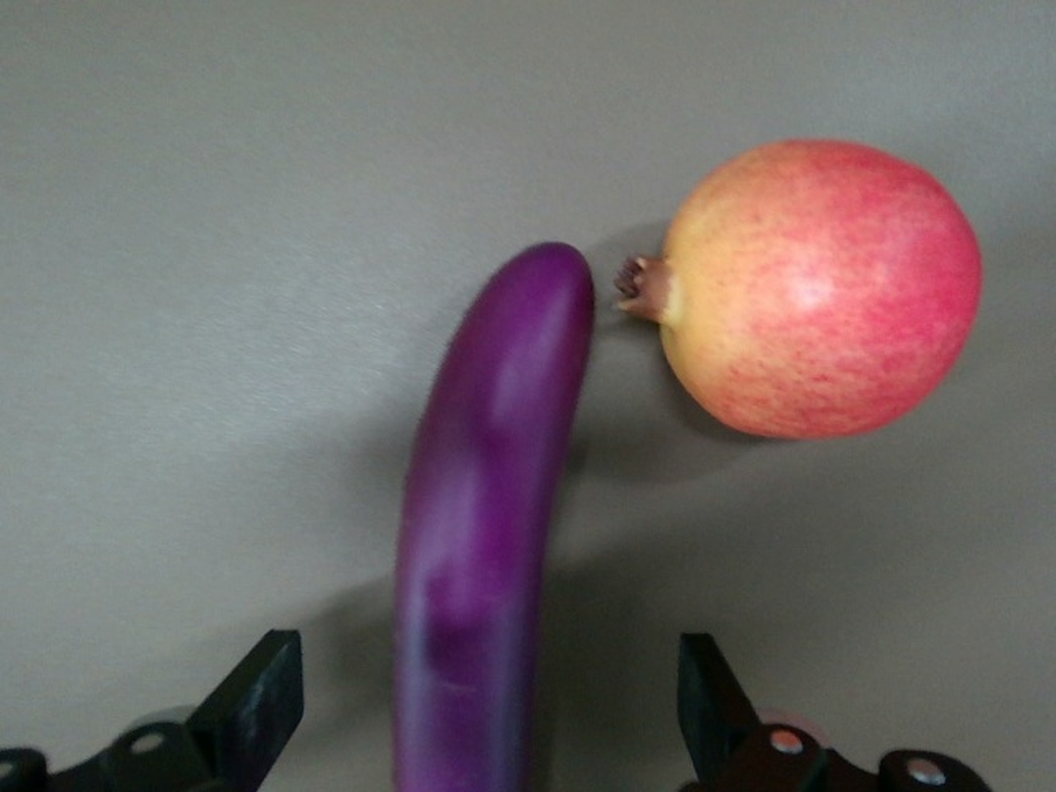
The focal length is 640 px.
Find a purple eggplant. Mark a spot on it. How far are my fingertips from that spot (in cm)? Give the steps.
Where the fingertips would meet: at (492, 644), depth ≈ 16.4 cm
Purple eggplant: at (489, 454), depth ≈ 16.0 cm
Ahead = object depth - fingertip depth = 16.0 - 16.4 = -0.4 cm
Right of the fingertips ≈ -0.1 cm
Down from the fingertips ≈ -4.9 cm
Distance = √(ahead² + right² + down²) = √((-0.4)² + (-0.1)² + (-4.9)²) = 4.9 cm
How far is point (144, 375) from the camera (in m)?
0.184
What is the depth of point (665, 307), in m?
0.165
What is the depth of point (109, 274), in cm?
18.2
